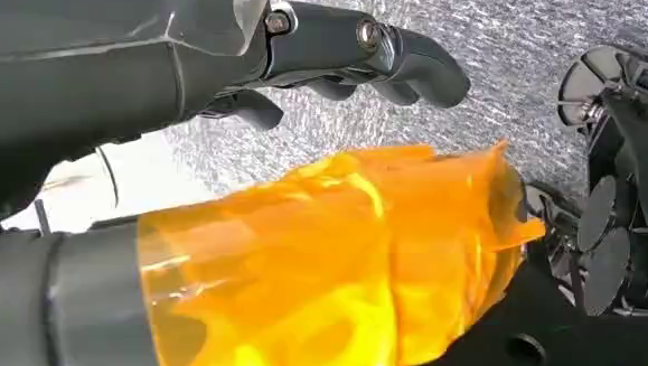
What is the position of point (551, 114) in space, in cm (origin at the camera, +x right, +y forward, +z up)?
(21.9, 47.1, 6.5)

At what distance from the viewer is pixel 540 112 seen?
0.478m

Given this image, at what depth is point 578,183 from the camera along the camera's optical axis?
1.554 feet

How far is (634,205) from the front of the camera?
0.260 meters

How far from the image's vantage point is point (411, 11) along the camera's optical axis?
53.6cm

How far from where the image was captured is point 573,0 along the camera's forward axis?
428 millimetres

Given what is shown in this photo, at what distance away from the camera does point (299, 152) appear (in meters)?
0.738

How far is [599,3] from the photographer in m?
0.416

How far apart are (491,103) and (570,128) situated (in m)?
0.083

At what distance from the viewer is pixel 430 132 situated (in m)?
0.570

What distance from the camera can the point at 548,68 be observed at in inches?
18.09

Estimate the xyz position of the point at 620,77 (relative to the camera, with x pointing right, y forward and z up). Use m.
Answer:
(0.247, 0.407, 0.087)

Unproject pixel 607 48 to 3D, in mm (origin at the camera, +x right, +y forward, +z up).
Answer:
(236, 409, 111)
